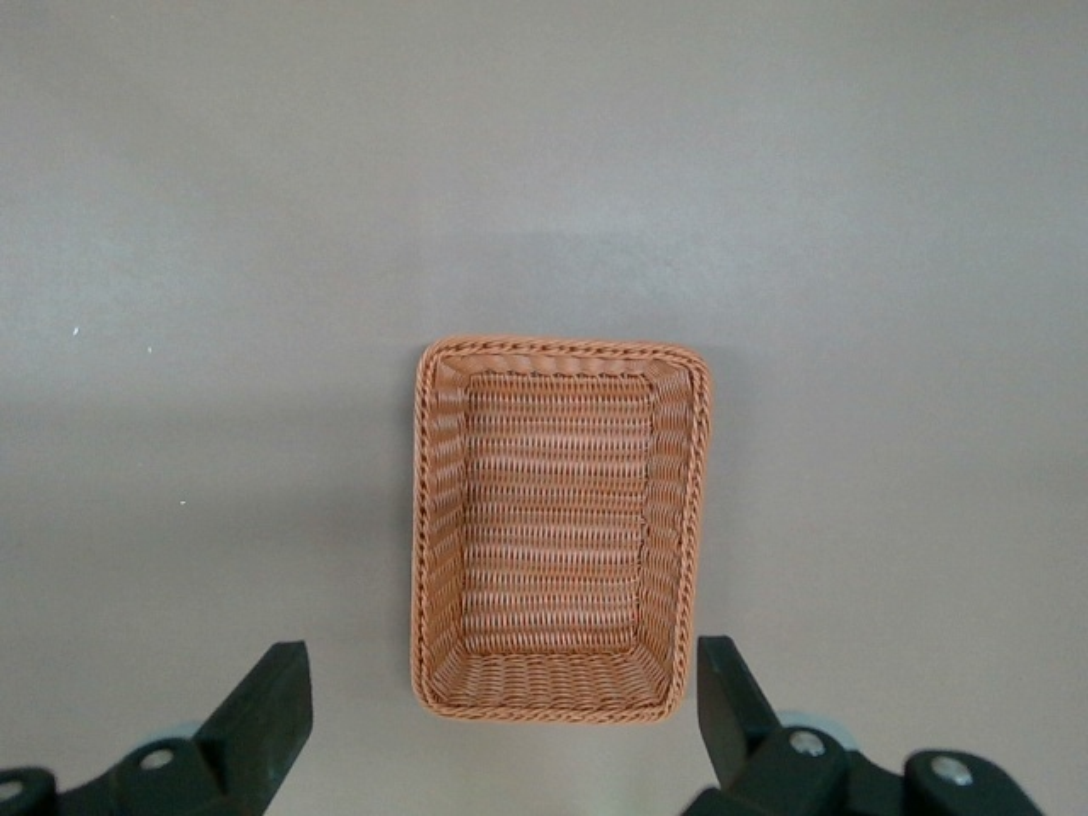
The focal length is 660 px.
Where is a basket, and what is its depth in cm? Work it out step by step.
Pixel: (561, 449)
Endpoints: (550, 720), (565, 341)
Size in the image = √((565 - 550)² + (720 - 341)²) = 379 px
Real size ≈ 33.0 cm
Depth = focal length × real size / size in the image = 660 × 33.0 / 379 = 57.5 cm
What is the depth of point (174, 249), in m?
0.571
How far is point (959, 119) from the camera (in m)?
0.562
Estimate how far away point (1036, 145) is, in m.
0.566
